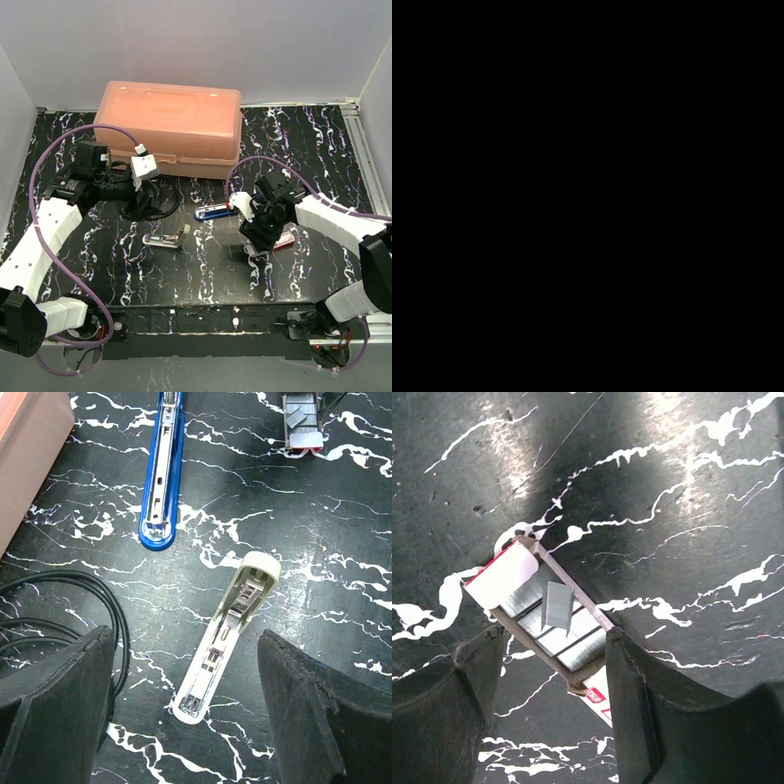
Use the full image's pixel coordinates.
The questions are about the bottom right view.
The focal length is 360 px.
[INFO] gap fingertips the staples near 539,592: 1 inch
